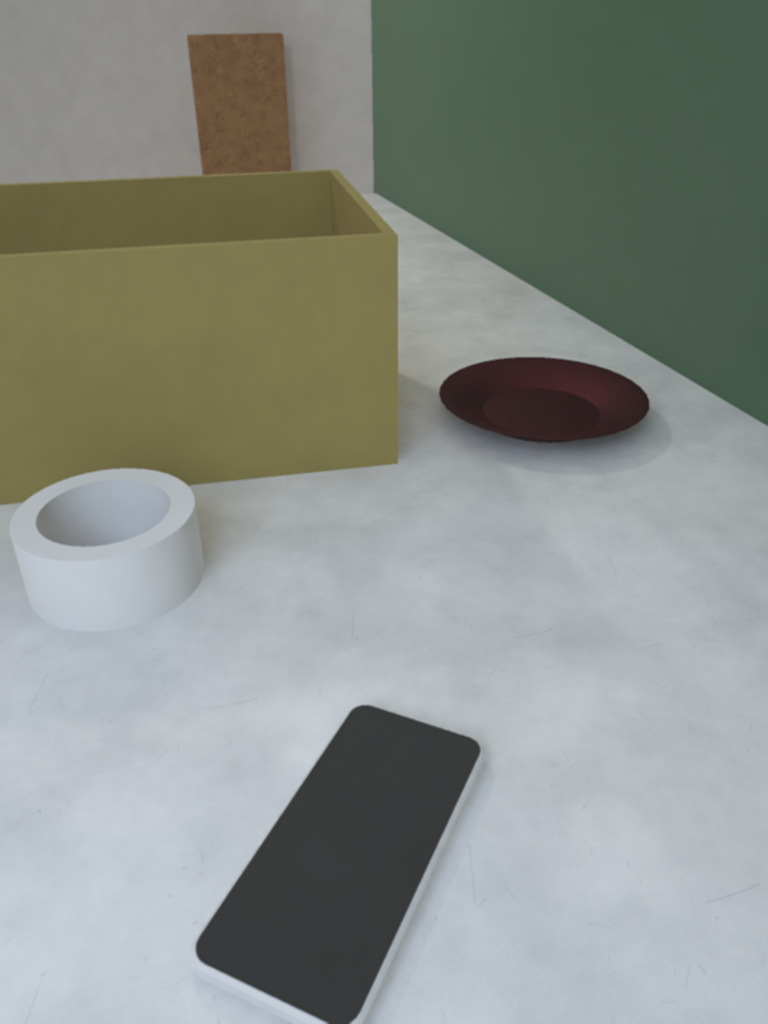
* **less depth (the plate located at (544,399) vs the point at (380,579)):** The point at (380,579)
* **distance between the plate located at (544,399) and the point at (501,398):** 4 centimetres
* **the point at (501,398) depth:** 73 centimetres
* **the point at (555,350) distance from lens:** 84 centimetres
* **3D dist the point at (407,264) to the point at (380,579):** 72 centimetres
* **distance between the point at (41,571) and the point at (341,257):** 27 centimetres
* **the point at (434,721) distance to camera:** 41 centimetres
